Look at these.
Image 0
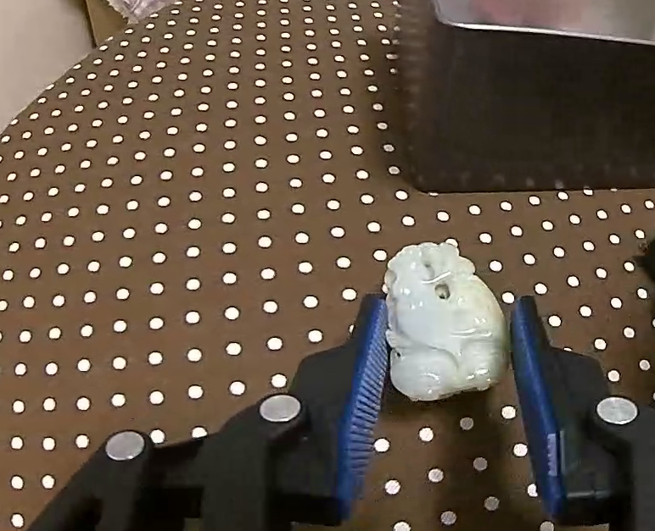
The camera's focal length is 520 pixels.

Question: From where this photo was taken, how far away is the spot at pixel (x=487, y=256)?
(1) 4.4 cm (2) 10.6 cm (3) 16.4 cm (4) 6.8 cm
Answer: (3) 16.4 cm

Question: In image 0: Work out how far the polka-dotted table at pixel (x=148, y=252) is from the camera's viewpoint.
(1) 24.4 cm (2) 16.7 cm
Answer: (2) 16.7 cm

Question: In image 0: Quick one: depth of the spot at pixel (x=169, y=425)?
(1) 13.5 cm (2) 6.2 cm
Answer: (1) 13.5 cm

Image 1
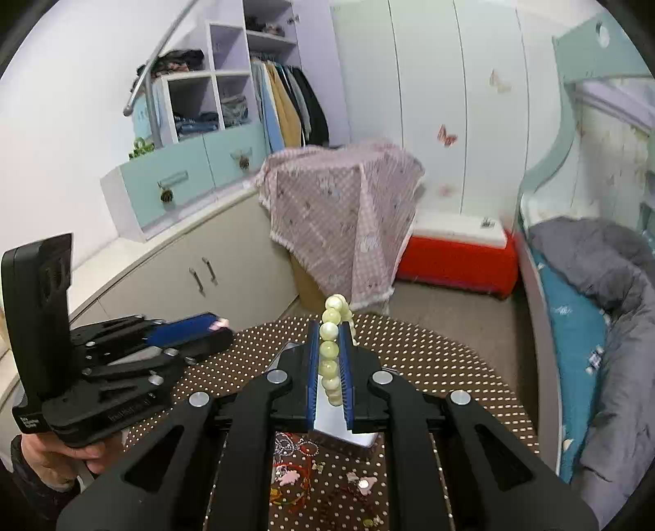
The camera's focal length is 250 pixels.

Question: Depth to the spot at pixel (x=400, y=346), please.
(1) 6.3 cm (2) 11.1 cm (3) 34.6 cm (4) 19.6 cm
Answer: (3) 34.6 cm

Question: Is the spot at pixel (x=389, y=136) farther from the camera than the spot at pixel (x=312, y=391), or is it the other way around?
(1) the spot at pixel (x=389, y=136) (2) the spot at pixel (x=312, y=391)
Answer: (1) the spot at pixel (x=389, y=136)

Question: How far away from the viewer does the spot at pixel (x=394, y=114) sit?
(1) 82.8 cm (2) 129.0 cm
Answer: (2) 129.0 cm

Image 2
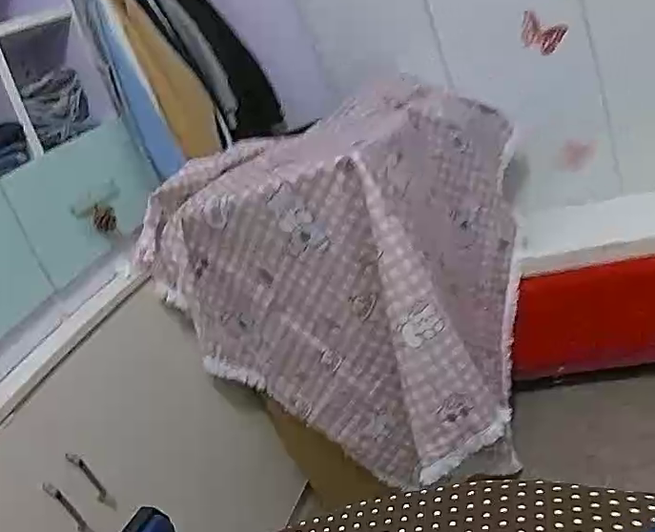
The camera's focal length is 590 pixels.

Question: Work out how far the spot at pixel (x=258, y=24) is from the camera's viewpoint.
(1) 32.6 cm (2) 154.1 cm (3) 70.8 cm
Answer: (2) 154.1 cm

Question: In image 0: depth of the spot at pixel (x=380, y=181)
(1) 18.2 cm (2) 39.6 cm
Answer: (1) 18.2 cm

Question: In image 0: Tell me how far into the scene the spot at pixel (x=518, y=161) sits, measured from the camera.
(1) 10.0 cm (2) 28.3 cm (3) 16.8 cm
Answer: (3) 16.8 cm

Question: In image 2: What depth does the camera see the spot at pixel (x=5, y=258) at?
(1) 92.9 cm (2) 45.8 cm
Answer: (1) 92.9 cm

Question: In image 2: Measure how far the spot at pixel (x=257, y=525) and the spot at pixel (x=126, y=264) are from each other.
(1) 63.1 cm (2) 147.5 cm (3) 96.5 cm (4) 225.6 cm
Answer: (1) 63.1 cm

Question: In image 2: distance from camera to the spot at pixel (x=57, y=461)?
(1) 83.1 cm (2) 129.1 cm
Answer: (1) 83.1 cm

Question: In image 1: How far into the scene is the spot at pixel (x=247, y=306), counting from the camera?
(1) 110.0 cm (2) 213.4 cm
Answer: (1) 110.0 cm

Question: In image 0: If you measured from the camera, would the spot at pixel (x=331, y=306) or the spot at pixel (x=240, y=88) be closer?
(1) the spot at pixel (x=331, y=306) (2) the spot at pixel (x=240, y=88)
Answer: (1) the spot at pixel (x=331, y=306)

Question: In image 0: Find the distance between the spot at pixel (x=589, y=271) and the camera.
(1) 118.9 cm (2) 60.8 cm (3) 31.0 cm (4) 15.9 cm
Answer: (4) 15.9 cm

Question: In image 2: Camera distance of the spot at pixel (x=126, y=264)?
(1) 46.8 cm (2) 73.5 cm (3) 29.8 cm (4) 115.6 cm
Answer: (4) 115.6 cm

